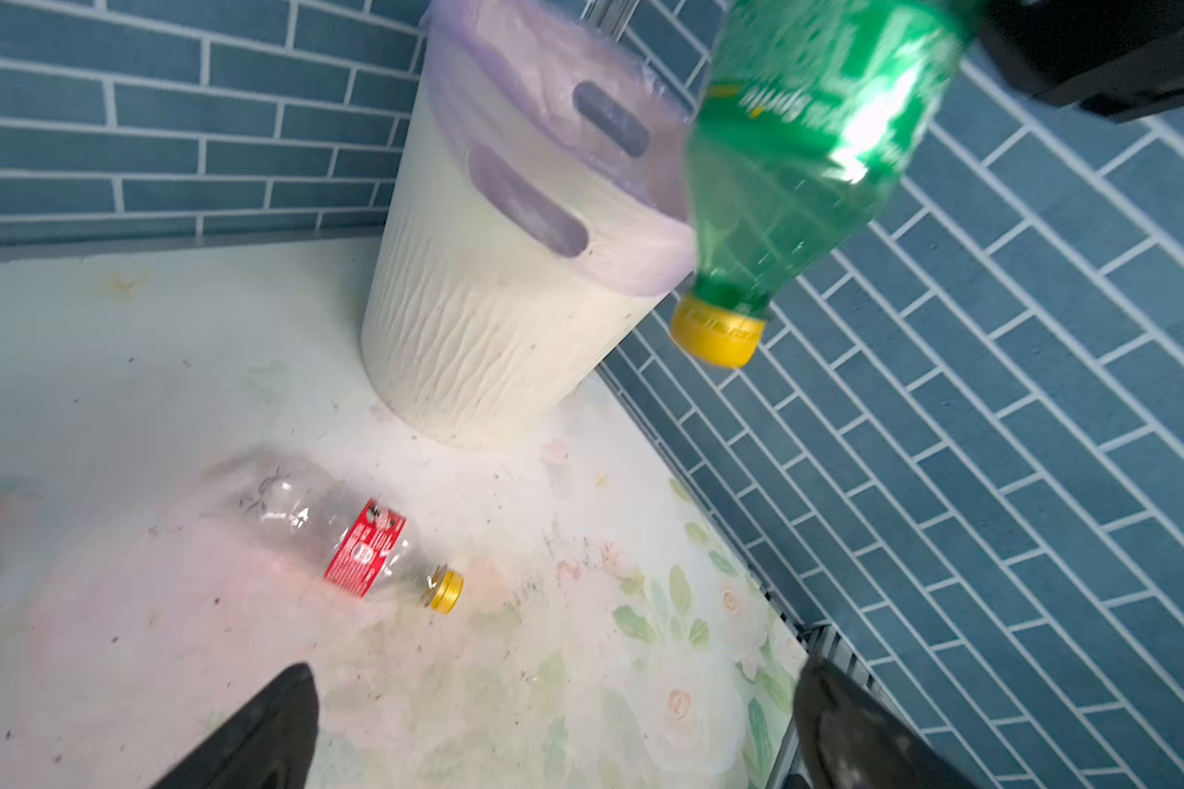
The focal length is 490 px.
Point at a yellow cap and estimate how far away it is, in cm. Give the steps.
Position in the image: (720, 336)
Edges: (673, 318), (755, 348)
Apparent span = sqrt((755 - 673)^2 + (348 - 318)^2) = 87 px
True span ≈ 2.8 cm
Distance from the camera = focal length * true span / apparent span = 490 * 2.8 / 87 = 15.8 cm
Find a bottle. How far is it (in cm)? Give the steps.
Position in the image: (855, 12)
Edges: (709, 81), (906, 161)
Apparent span = sqrt((906 - 709)^2 + (161 - 81)^2) = 213 px
True span ≈ 5.5 cm
Distance from the camera = focal length * true span / apparent span = 490 * 5.5 / 213 = 12.7 cm
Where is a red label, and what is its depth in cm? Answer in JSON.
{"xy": [371, 538], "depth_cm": 34.8}
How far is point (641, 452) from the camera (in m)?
0.653
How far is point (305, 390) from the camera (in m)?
0.452
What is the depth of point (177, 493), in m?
0.358
